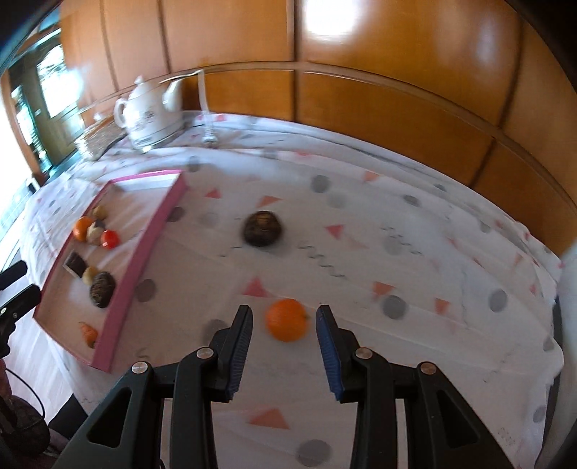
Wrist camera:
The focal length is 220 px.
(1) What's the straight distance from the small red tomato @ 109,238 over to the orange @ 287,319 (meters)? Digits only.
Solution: 0.263
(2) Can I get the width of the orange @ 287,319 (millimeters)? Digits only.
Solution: 35
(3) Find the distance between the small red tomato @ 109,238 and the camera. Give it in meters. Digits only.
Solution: 0.238
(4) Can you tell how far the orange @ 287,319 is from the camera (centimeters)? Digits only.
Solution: 17.9
